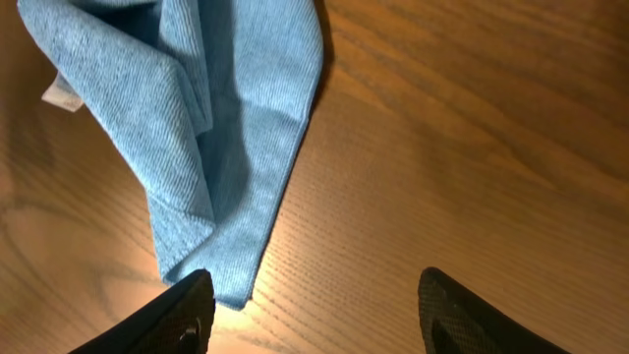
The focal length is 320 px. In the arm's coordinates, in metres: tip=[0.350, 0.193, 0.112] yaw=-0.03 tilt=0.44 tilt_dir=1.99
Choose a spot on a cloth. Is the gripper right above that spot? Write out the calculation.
Cloth: pixel (191, 72)
Where the gripper would land: (348, 221)
Offset right in the picture: about -0.097 m
Offset up in the picture: about 0.096 m
Picture right, in the arm's axes = (cos(yaw), sin(yaw)) = (cos(-0.03), sin(-0.03)) = (1.000, -0.030)
Picture up, in the arm's axes = (-sin(yaw), cos(yaw)) = (0.030, 1.000)
Move = offset right * picture right + offset up * picture up = -0.097 * (1.000, -0.030) + 0.096 * (0.030, 1.000) = (-0.094, 0.099) m
New position = tip + move = (0.350, 0.193) + (-0.094, 0.099) = (0.256, 0.292) m
Length of the move = sqrt((-0.094)^2 + 0.099^2) = 0.137 m
Lined up (within 0.02 m)? 0.137 >= 0.02, so no
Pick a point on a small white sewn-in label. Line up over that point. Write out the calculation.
Small white sewn-in label: pixel (60, 94)
Where the gripper would land: (348, 221)
Offset right in the picture: about -0.234 m
Offset up in the picture: about 0.093 m
Picture right, in the arm's axes = (cos(yaw), sin(yaw)) = (cos(-0.03), sin(-0.03)) = (1.000, -0.030)
Picture up, in the arm's axes = (-sin(yaw), cos(yaw)) = (0.030, 1.000)
Move = offset right * picture right + offset up * picture up = -0.234 * (1.000, -0.030) + 0.093 * (0.030, 1.000) = (-0.231, 0.100) m
New position = tip + move = (0.350, 0.193) + (-0.231, 0.100) = (0.119, 0.293) m
Length of the move = sqrt((-0.231)^2 + 0.100^2) = 0.252 m
Lined up before moving (within 0.02 m)? 0.252 >= 0.02, so no
